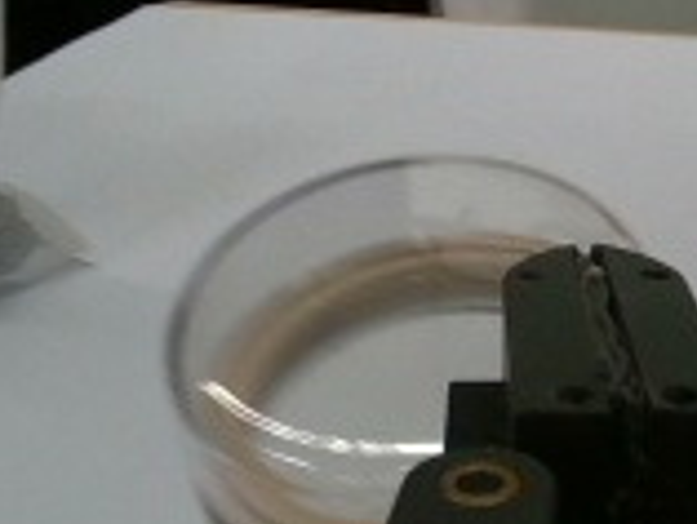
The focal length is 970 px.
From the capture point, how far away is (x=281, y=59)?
1.802 ft

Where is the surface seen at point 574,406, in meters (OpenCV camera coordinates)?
(0.019, 0.012, 0.079)

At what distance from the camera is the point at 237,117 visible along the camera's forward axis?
493 millimetres

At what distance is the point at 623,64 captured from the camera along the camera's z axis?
45.5 cm

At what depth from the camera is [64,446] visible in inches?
12.42

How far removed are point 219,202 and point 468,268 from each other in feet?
0.824

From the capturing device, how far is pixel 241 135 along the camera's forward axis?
1.561 feet

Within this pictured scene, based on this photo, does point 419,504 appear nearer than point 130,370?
Yes

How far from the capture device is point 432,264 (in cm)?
19.0

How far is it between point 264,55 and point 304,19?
0.050m

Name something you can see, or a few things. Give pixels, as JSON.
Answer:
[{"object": "glass jar", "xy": [388, 326]}]

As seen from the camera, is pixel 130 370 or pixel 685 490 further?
pixel 130 370

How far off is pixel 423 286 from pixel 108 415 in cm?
16.6

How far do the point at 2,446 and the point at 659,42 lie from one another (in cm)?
34.5

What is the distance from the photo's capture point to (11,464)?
0.315 meters

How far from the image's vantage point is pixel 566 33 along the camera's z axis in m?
0.500

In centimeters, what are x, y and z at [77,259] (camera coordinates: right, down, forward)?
(-10.6, -0.1, 40.9)
